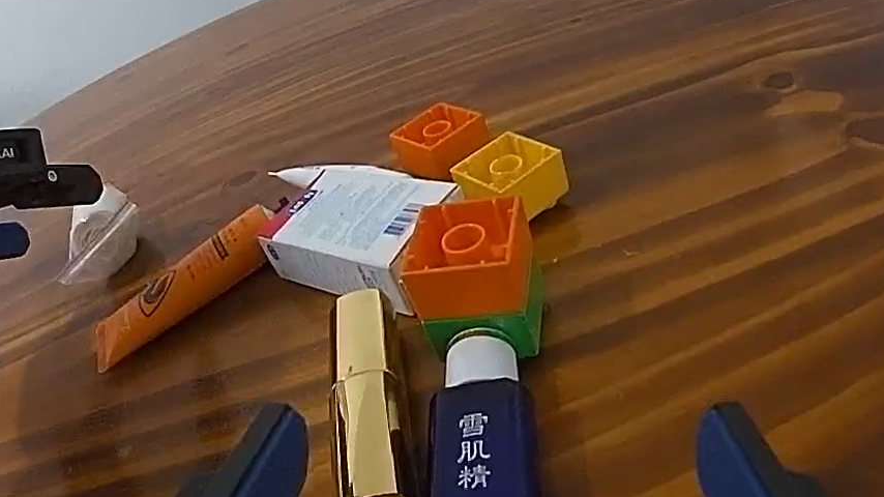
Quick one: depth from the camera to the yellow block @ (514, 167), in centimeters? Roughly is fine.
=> It's roughly 25cm from the lens.
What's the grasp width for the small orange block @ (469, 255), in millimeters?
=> Roughly 36mm.
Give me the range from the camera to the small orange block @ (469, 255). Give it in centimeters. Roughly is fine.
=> It's 18cm away.
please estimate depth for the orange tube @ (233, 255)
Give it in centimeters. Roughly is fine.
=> The orange tube @ (233, 255) sits about 25cm away.
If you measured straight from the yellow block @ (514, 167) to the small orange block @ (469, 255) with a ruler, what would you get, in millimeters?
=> It's about 81mm.
